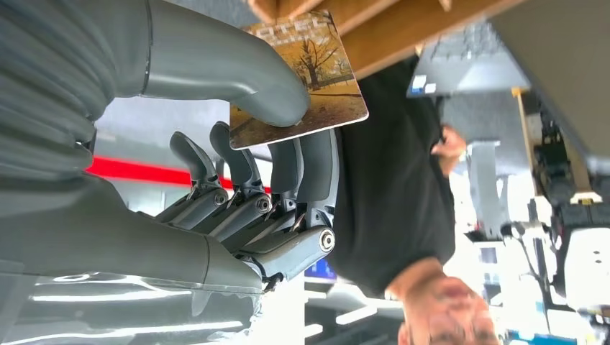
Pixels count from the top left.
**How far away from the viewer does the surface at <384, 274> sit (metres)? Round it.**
It's about 0.60 metres away.

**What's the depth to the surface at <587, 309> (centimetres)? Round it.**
129 centimetres or so.

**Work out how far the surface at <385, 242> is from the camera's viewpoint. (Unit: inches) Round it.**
Roughly 24 inches from the viewpoint.

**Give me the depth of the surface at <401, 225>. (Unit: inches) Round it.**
Its depth is about 24 inches.

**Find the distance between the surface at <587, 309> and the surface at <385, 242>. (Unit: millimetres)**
Approximately 1312 millimetres.

